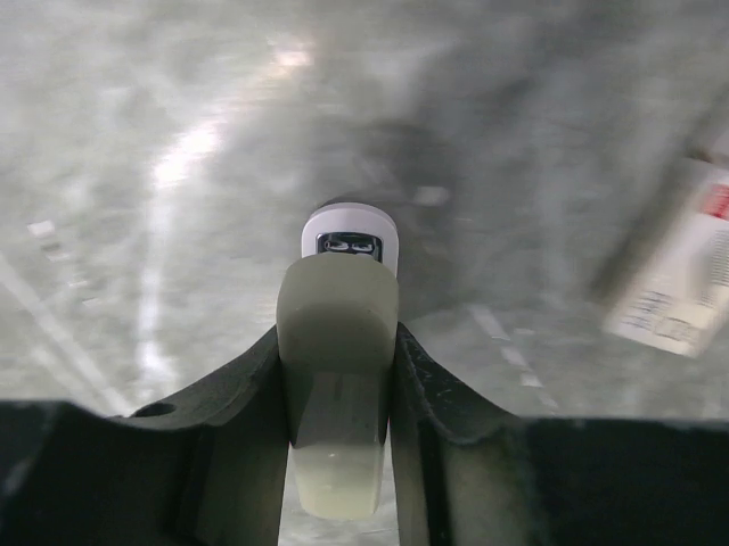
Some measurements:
The real-world distance between pixel (211, 266) and pixel (121, 292) is approximately 3.6 cm.
A string stretched from pixel (195, 421) to pixel (245, 468) would measure 1.7 cm.
As the crow flies, pixel (595, 399) to pixel (65, 97) is 20.6 cm.
In this image, the depth of pixel (595, 399) is roughly 17.1 cm.
Looking at pixel (524, 184) and pixel (245, 468), the one further back is pixel (524, 184).
The estimated depth of pixel (211, 266) from the camera is 15.0 cm.
Of pixel (195, 421) and pixel (121, 292), the camera is farther from pixel (121, 292).
